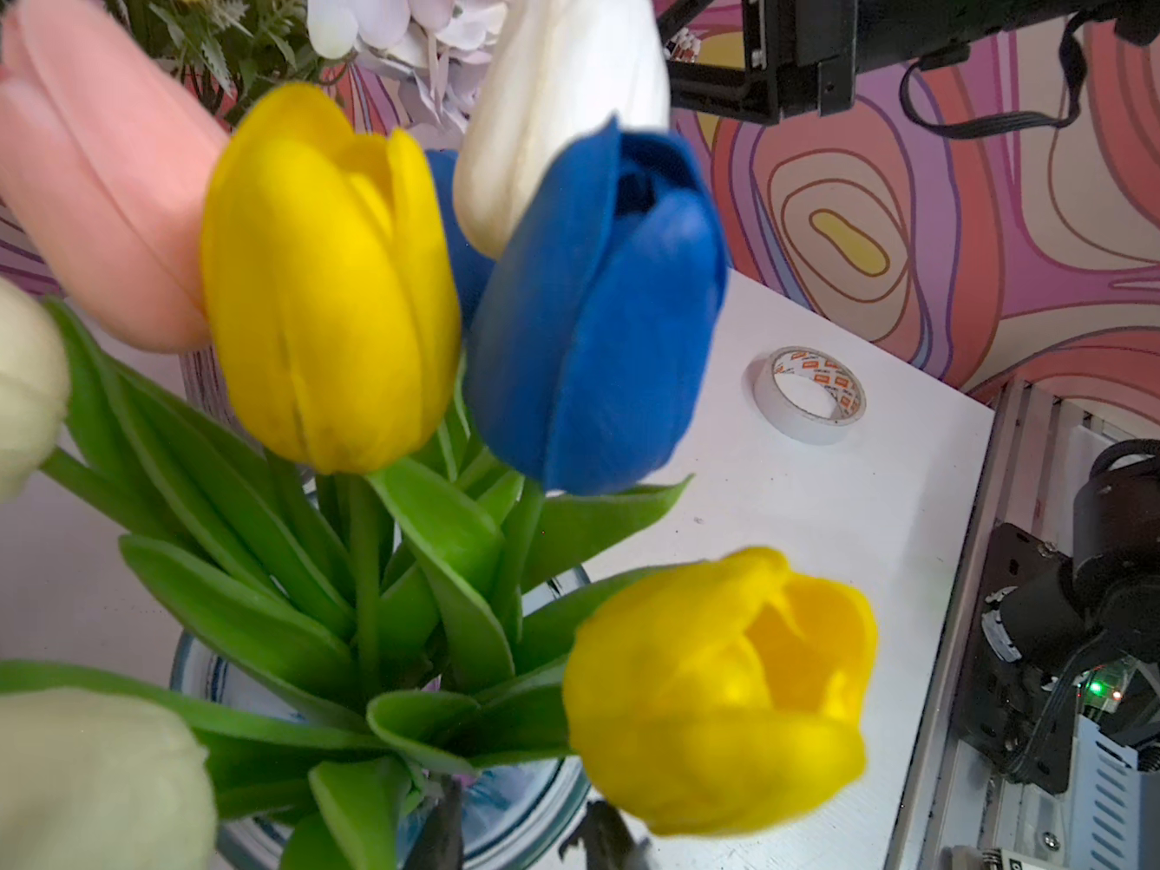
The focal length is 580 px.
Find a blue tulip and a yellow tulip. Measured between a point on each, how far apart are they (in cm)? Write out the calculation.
Blue tulip: at (589, 335), depth ≈ 6.2 cm
Yellow tulip: at (717, 675), depth ≈ 6.1 cm
Gap across the image ≈ 3.6 cm
Depth gap = 6.2 - 6.1 = 0.1 cm
Total distance = √(gap across the image² + depth gap²) = √(3.6² + 0.1²) = 3.6 cm
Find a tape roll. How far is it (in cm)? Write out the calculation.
Location: (786, 378)
Edge pixels: (761, 365), (852, 424)
Size in the image = √((852 - 761)² + (424 - 365)²) = 108 px
Real size ≈ 9.1 cm
Depth = focal length × real size / size in the image = 580 × 9.1 / 108 = 48.9 cm
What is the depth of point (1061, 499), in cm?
51.7
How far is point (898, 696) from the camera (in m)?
0.393
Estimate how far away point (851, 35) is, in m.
0.235
